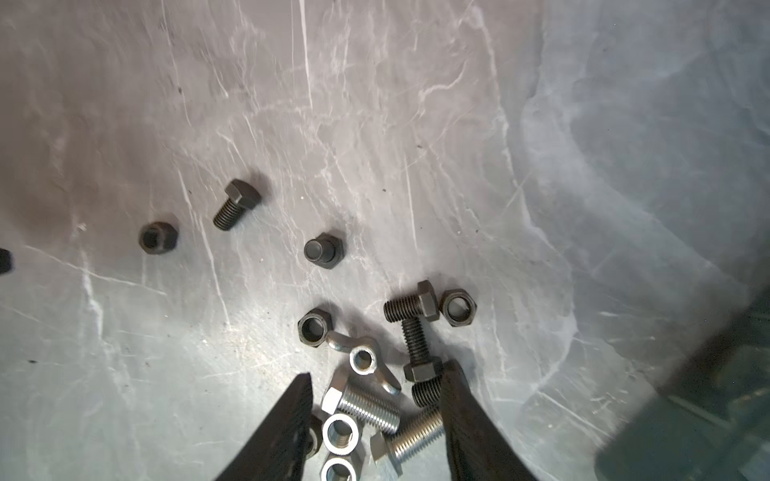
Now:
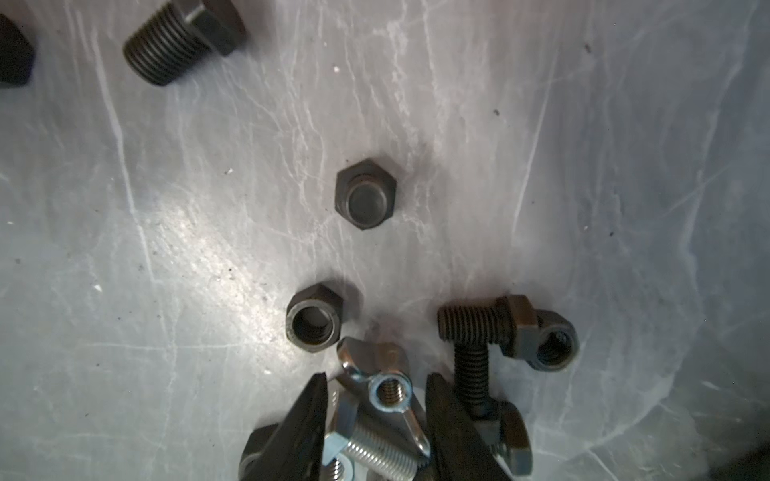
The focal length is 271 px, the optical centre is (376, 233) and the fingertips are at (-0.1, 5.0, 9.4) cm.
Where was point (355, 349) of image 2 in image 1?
[337, 337]
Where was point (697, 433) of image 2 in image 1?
[622, 357]
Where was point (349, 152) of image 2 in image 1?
[315, 232]
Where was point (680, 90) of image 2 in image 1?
[479, 146]
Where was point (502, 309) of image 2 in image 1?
[416, 292]
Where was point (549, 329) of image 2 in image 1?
[449, 297]
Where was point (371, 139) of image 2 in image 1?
[325, 223]
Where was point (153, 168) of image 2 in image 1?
[227, 269]
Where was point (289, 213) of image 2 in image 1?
[292, 272]
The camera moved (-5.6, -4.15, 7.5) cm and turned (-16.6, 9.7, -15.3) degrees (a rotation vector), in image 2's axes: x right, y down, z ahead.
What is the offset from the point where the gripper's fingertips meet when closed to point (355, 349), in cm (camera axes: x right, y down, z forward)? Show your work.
Same point in image 1: (337, 337)
Lens distortion: small
Corrected for the turn = (337, 337) rotated by (16.6, -9.7, 15.3) degrees = (277, 238)
Parallax in y = 238 - 349 = -111 px
Pixels from centre = 238 - 233 = 5 px
Depth = (focal length * move down - pixels from centre * move ahead) / parallax = (271 * (-4.15) - 5 * 7.5) / (-111) = (-1124.65 - 37.5) / (-111) = -1162.15 / (-111) = 10.5 cm
Right of the camera ≈ -0.8 cm
Down from the camera ≈ 4.2 cm
From the fingertips = (right, down, depth) - fingertips = (-0.8, 4.2, 10.5) - (-0.1, 5.0, 9.4) = (-0.7, -0.8, 1.1) cm
Would the fingertips close on that exact spot? maybe
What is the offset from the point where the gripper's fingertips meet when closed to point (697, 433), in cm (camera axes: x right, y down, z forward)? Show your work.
Same point in image 1: (622, 357)
Lens distortion: small
Corrected for the turn = (622, 357) rotated by (16.6, -9.7, 15.3) degrees = (508, 305)
Parallax in x = 508 - 697 = -189 px
Pixels from centre = 508 - 376 = 132 px
Depth = (focal length * move right - pixels from centre * move ahead) / parallax = (271 * (-5.6) - 132 * 7.5) / (-189) = (-1517.6 - 990) / (-189) = -2507.6 / (-189) = 13.3 cm
Right of the camera ≈ 15.8 cm
Down from the camera ≈ 9.2 cm
From the fingertips = (right, down, depth) - fingertips = (15.8, 9.2, 13.3) - (-0.1, 5.0, 9.4) = (15.9, 4.2, 3.9) cm
Would the fingertips close on that exact spot? no
